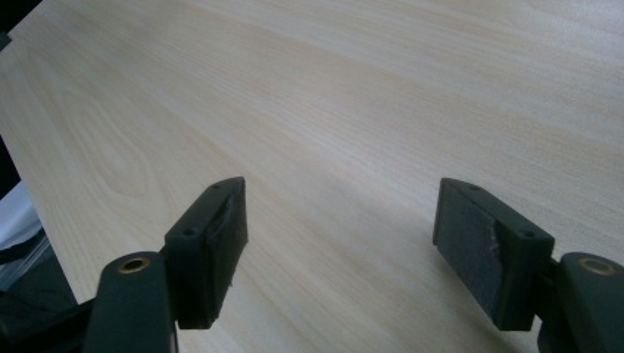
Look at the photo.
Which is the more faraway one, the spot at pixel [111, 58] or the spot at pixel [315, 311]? The spot at pixel [111, 58]
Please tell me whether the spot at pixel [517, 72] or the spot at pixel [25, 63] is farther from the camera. The spot at pixel [25, 63]
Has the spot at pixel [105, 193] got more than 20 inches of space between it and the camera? No
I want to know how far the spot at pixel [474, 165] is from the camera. 5.0 inches
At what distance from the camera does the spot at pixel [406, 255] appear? 4.8 inches
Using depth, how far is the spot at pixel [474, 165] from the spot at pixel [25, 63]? 17.3 inches
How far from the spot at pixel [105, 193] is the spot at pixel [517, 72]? 9.3 inches
